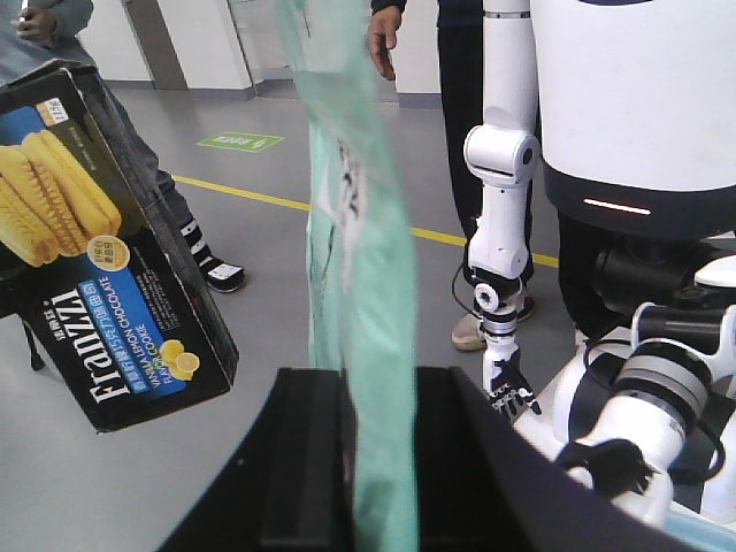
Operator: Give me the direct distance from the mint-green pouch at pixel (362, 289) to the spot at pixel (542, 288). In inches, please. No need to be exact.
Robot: 74 inches
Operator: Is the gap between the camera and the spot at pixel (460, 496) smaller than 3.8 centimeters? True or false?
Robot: False
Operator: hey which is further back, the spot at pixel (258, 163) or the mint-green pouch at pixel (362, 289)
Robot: The spot at pixel (258, 163)
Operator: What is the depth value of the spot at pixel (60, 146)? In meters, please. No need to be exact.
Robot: 0.28 meters
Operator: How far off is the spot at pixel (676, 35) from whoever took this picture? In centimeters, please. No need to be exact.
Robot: 52 centimeters
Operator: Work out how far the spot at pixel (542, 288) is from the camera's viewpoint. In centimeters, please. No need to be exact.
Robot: 186 centimeters
